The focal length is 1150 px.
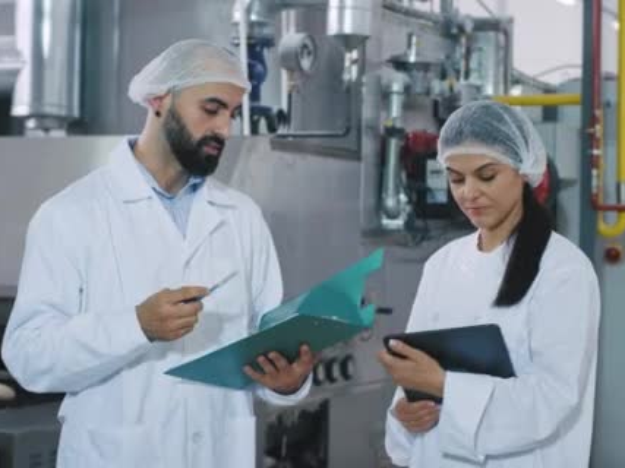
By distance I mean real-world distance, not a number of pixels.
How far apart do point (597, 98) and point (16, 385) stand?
6.81 feet

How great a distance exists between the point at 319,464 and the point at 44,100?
49.3 inches

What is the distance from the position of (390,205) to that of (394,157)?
149mm

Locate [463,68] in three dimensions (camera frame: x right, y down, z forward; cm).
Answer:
(51, -56, 387)

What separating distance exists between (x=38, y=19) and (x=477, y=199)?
71.5 inches

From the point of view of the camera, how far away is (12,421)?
2.51 metres

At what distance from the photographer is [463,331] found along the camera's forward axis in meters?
1.69

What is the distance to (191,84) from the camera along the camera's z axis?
1.94 m

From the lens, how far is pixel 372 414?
10.2 feet

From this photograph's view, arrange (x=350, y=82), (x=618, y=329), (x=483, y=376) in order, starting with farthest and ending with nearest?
(x=618, y=329), (x=350, y=82), (x=483, y=376)

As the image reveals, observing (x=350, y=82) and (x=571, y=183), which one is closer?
(x=350, y=82)

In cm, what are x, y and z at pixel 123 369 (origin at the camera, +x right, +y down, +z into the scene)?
(-30, 22, 186)

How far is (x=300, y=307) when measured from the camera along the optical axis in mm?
1684

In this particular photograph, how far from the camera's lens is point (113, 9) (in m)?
3.31

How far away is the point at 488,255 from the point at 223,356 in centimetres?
46

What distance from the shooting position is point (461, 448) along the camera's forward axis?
1.75 m

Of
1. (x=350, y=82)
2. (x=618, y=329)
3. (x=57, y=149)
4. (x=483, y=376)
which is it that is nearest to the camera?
(x=483, y=376)

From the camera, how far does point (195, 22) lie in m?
3.22

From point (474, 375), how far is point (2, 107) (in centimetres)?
218

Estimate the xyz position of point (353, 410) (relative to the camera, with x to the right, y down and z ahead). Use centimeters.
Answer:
(11, 46, 300)

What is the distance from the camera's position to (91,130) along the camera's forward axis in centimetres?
332

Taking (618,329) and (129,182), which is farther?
(618,329)

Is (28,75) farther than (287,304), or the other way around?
(28,75)
